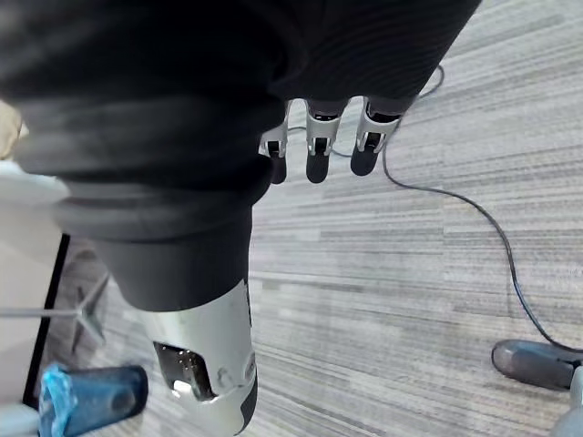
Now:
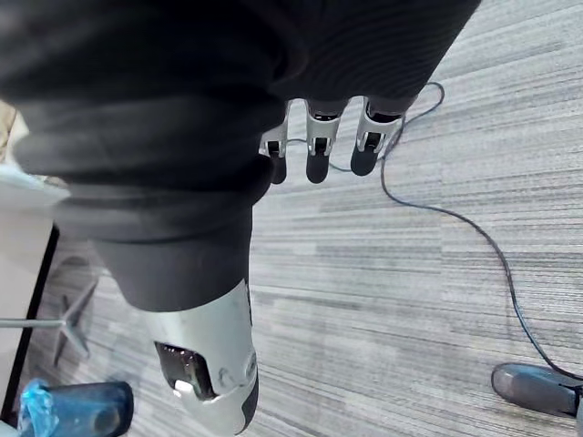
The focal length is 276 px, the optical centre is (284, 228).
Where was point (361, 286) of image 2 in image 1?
[368, 267]
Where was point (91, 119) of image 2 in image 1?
on the gripper
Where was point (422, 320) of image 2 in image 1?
[424, 304]
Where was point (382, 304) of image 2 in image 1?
[386, 286]
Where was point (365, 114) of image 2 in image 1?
on the gripper
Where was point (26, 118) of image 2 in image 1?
on the gripper
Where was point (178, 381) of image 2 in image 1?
on the gripper
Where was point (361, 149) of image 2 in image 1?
on the gripper
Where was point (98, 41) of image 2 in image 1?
on the gripper
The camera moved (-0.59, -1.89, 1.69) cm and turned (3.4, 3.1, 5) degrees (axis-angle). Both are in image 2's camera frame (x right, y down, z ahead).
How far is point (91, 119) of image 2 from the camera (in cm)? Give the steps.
Same point in image 1: it moves with the camera, so can't triangulate
Depth by eye ≈ 4.6 cm
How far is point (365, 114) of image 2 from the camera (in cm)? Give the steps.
Same point in image 1: it moves with the camera, so can't triangulate
Depth by eye ≈ 12.9 cm
